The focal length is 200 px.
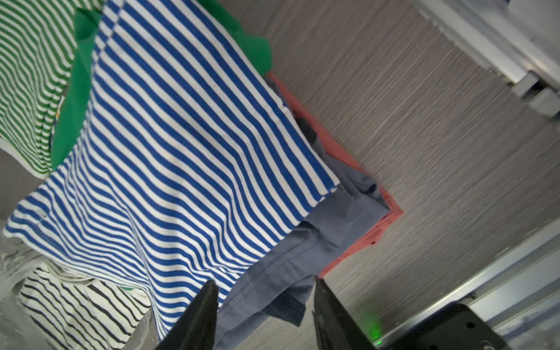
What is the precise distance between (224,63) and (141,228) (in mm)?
133

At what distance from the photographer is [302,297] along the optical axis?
0.177 metres

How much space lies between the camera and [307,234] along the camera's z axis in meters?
0.150

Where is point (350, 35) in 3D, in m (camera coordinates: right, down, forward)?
(0.065, -0.120, 0.184)

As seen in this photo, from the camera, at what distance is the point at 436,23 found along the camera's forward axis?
17.1 cm

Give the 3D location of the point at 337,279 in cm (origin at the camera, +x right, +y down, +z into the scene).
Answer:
(6.5, 10.9, 22.4)

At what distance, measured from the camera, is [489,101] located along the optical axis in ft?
0.564

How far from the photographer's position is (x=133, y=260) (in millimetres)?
189

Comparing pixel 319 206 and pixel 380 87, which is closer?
pixel 319 206

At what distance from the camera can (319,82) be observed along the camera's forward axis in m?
0.195

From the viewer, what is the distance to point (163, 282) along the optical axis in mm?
166

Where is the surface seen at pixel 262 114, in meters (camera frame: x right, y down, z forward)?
(-0.012, -0.038, 0.132)

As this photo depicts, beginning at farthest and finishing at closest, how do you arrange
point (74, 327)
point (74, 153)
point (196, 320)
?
point (74, 327) → point (74, 153) → point (196, 320)

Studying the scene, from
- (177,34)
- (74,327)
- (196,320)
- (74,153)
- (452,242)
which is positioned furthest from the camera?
(74,327)

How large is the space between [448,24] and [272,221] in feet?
0.686

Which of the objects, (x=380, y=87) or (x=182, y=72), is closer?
(x=182, y=72)

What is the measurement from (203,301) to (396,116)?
0.201 metres

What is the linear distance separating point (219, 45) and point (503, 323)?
336 millimetres

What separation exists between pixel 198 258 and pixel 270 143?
0.361 ft

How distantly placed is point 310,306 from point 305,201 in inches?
6.74

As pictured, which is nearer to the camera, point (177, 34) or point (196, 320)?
point (196, 320)

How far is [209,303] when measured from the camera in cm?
7.5

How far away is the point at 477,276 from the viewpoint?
19.5 cm
